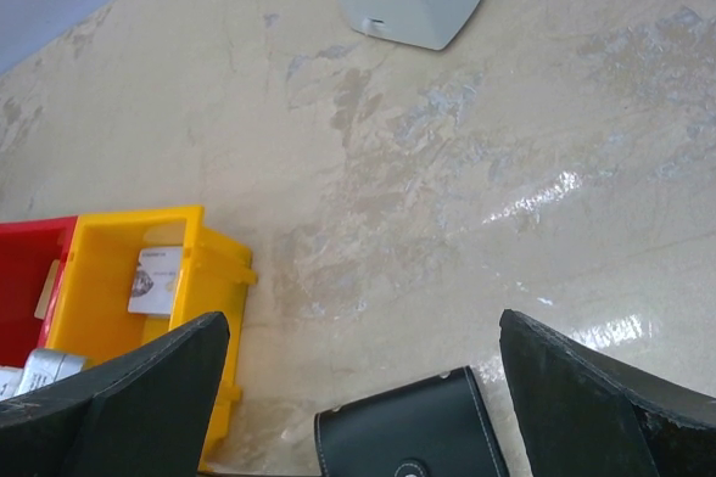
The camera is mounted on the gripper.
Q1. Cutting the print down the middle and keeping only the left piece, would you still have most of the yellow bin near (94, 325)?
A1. yes

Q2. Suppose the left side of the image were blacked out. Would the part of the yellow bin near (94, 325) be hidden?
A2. yes

